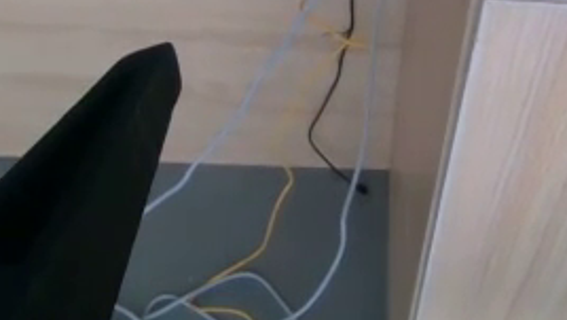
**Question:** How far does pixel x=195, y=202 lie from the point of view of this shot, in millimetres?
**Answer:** around 1249 mm

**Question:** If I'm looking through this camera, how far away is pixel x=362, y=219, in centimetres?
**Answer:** around 119.1 cm

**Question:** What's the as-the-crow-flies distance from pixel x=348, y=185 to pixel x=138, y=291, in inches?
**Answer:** around 14.2 in

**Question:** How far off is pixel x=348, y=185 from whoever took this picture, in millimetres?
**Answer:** around 1227 mm

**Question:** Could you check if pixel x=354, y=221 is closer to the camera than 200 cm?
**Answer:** yes

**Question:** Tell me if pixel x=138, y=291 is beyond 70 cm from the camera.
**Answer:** yes

